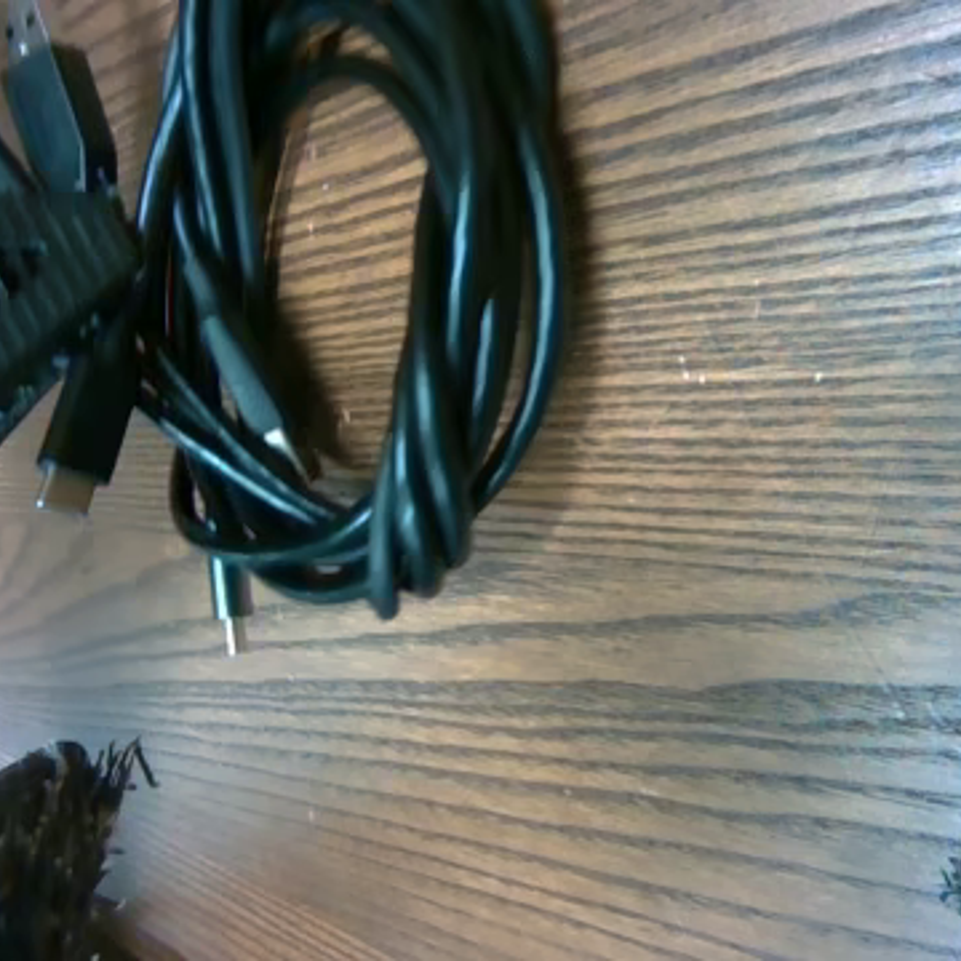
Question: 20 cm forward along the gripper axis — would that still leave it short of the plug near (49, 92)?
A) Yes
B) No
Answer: B) No

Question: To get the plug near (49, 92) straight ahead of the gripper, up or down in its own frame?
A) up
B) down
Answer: A) up

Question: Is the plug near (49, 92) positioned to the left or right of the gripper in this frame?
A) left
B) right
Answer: A) left

